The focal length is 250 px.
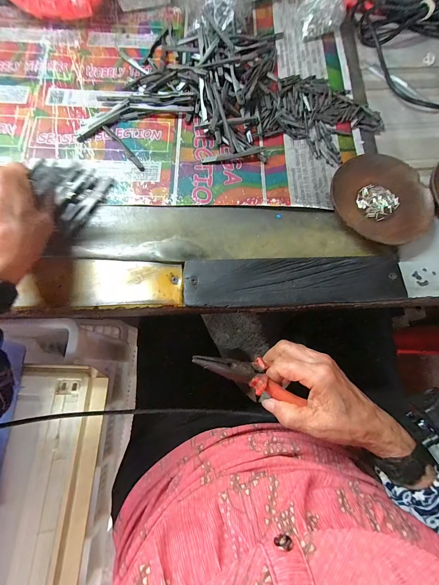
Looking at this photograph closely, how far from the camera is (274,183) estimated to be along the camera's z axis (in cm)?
30.0

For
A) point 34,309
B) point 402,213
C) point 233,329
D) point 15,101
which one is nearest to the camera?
point 34,309

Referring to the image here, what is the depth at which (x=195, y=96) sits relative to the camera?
0.320 metres

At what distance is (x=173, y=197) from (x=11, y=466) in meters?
0.370

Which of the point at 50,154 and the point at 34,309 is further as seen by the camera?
the point at 50,154

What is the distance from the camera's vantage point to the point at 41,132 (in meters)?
0.315

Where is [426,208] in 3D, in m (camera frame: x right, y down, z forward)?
(0.235, -0.096, 0.282)

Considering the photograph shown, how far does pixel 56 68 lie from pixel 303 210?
38.6cm

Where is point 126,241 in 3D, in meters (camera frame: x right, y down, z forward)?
(-0.099, -0.056, 0.274)

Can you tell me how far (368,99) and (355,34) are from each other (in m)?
0.127

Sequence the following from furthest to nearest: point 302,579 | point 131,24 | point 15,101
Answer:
point 131,24
point 15,101
point 302,579

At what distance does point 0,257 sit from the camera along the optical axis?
19.9cm

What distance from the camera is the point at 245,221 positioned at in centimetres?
28.9

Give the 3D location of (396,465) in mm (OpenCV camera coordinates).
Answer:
(161, 156, 231)

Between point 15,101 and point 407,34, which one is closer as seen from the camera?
point 15,101

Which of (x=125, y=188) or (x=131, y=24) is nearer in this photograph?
(x=125, y=188)

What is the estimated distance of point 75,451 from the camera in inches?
12.69

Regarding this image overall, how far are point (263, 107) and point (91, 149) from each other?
22.5 centimetres

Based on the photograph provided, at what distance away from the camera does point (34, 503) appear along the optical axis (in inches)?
11.99

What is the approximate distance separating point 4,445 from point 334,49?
694 mm

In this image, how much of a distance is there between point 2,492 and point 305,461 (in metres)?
0.347

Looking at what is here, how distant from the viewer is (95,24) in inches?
14.64

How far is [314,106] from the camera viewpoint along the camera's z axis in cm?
32.9
